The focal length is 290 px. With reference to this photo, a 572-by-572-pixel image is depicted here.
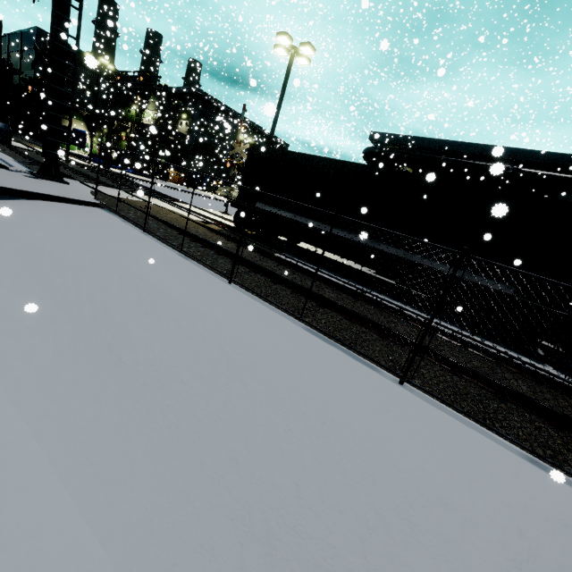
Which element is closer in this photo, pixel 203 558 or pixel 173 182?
pixel 203 558

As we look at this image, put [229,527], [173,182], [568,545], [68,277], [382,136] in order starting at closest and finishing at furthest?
[229,527] → [568,545] → [68,277] → [382,136] → [173,182]

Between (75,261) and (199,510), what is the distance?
5.26 metres

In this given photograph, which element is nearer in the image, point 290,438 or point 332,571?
point 332,571

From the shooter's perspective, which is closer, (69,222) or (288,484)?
(288,484)

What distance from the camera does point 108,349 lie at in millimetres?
3666

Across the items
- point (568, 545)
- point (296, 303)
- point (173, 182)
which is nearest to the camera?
point (568, 545)

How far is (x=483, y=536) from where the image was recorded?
236cm

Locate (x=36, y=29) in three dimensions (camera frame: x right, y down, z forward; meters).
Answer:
(-35.43, -36.32, 40.56)

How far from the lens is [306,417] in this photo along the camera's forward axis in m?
3.10

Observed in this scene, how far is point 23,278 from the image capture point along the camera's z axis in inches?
188

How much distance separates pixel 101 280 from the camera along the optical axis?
5059 mm

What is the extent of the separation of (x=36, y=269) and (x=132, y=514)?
5006 mm

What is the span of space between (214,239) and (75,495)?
894 centimetres

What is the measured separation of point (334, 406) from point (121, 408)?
2309 mm

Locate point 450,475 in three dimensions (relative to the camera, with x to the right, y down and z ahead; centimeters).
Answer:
(168, 193, 292)

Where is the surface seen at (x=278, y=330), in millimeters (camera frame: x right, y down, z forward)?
(-133, 777, 5023)

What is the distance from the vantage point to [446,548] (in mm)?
2227

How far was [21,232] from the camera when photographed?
6.30 meters

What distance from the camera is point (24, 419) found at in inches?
97.7

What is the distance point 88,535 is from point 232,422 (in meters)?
1.55

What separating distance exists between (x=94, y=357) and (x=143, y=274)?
2380 millimetres

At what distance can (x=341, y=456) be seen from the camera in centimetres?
277
